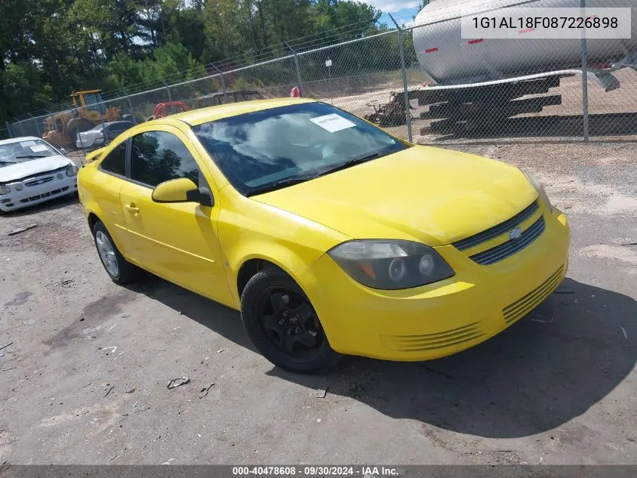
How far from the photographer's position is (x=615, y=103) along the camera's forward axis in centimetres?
1263

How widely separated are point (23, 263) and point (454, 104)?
349 inches

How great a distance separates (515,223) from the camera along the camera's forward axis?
307 centimetres

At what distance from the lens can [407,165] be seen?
3677mm

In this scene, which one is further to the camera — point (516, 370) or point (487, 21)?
point (487, 21)

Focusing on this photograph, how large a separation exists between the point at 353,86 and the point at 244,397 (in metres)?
23.2

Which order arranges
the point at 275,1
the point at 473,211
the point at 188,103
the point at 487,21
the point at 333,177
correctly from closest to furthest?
1. the point at 473,211
2. the point at 333,177
3. the point at 487,21
4. the point at 188,103
5. the point at 275,1

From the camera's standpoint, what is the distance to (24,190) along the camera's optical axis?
10660 mm

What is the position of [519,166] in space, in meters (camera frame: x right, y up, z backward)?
(2.89, 1.04, -7.97)

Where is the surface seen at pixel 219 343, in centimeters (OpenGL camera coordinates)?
(-72, -76, -404)

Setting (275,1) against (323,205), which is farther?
(275,1)

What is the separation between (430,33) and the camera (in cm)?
1111

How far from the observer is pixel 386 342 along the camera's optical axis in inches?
112

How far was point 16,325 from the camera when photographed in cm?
513

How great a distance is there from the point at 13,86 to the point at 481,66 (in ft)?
113

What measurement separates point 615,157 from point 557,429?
601 centimetres

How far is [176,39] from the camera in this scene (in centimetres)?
6117

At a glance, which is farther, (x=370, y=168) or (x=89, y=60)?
(x=89, y=60)

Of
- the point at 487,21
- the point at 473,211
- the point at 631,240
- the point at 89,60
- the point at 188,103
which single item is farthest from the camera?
the point at 89,60

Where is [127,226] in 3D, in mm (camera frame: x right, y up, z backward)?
(-1617, 102, -4689)

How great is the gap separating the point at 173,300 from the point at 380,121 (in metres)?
11.2

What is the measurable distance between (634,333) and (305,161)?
2.29 m

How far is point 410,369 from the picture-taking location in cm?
329
